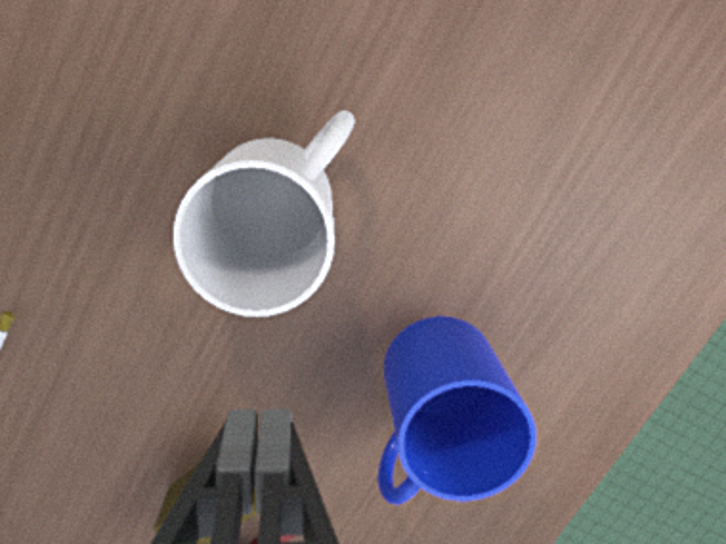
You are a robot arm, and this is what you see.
Query: So how far is the mug seen at (262, 224) from the point at (713, 466)?
Result: 1255 mm
Query: What depth would a depth sensor at the camera report for the point at (713, 466)?
Result: 1335 mm
Query: Please give distance of the point at (155, 460) from the point at (411, 459).
Result: 200 mm
Query: Estimate the distance between the camera and the mug seen at (262, 224).
Result: 420 mm
Query: Distance of the point at (402, 323) from the lens?
Result: 451 mm
